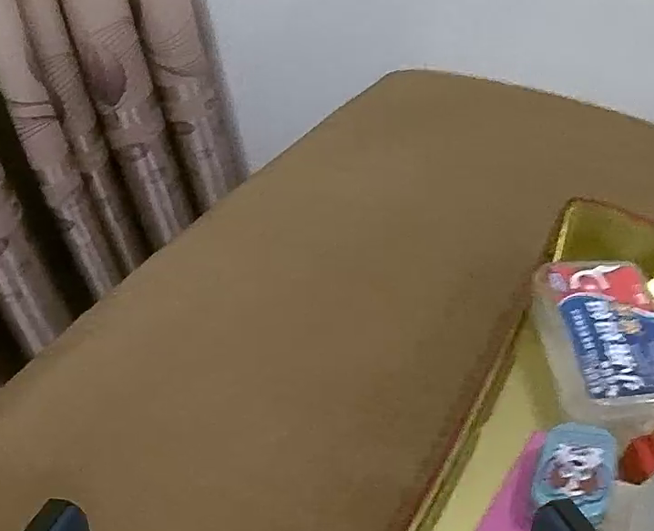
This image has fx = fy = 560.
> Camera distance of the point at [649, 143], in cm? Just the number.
43
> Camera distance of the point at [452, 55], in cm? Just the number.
54
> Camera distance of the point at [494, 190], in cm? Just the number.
37
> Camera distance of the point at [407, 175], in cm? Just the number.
39
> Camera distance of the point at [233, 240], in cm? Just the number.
35
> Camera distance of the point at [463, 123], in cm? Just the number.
45
